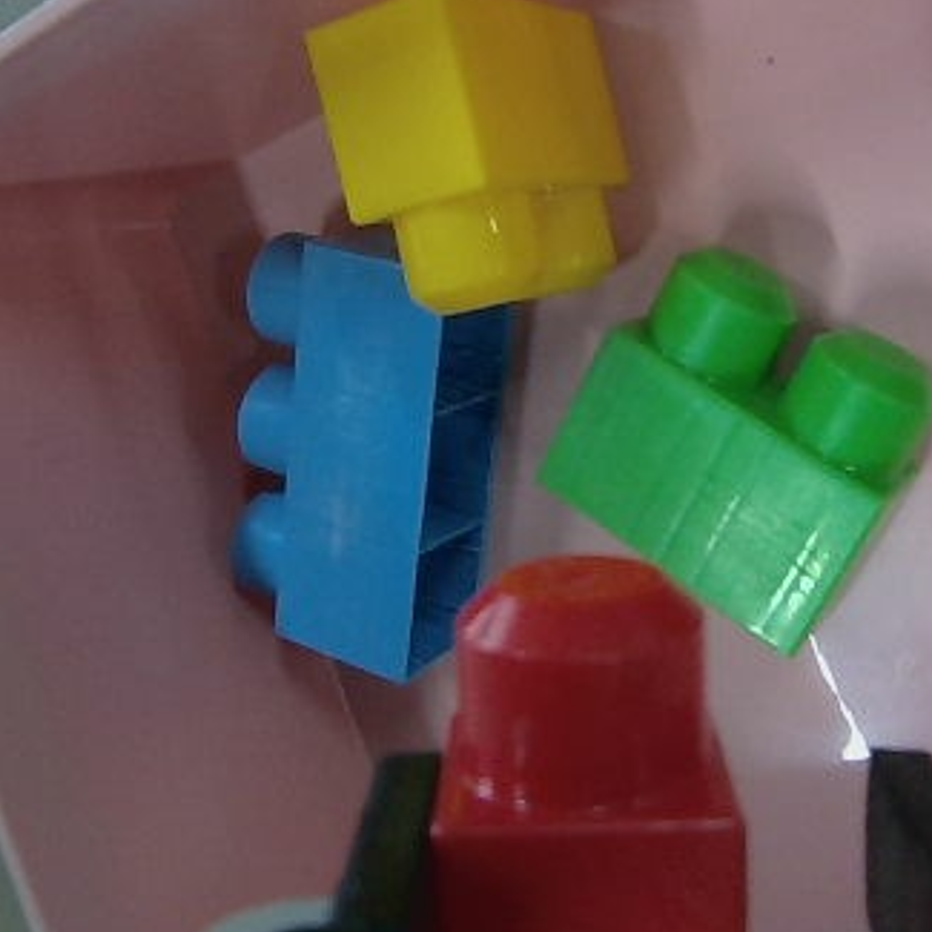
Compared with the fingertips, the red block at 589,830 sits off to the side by 8 millimeters left.
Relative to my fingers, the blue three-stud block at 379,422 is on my left.
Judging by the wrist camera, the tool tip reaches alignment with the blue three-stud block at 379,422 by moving up.
